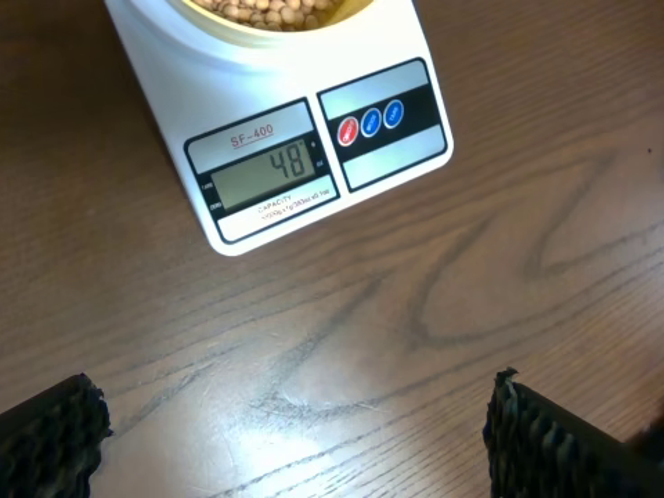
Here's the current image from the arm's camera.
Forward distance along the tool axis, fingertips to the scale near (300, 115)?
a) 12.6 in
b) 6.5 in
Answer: b)
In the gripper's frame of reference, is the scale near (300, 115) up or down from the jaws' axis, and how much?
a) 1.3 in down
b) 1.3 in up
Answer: b)
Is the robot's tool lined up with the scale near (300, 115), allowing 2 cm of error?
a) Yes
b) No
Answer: b)
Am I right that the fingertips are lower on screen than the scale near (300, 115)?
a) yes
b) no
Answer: a)
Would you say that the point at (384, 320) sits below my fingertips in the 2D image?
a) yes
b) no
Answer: b)
